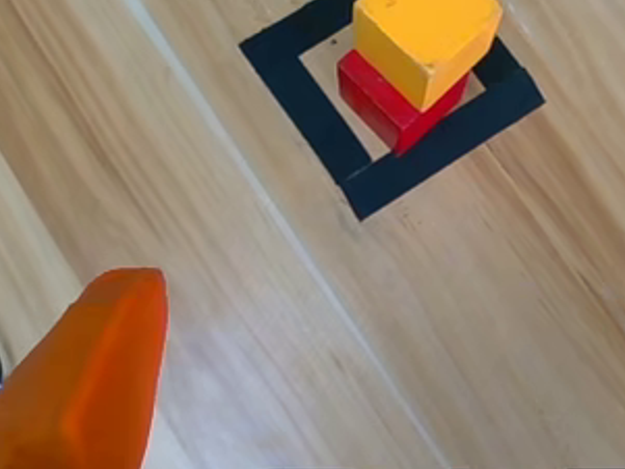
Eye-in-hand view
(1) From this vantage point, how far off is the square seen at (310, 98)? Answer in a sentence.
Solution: From where the picture was taken, the square seen at (310, 98) is about 14.9in away.
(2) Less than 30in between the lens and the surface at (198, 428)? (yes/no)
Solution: yes
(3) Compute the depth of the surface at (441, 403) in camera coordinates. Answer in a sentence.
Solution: From where the picture was taken, the surface at (441, 403) is about 13.7in away.
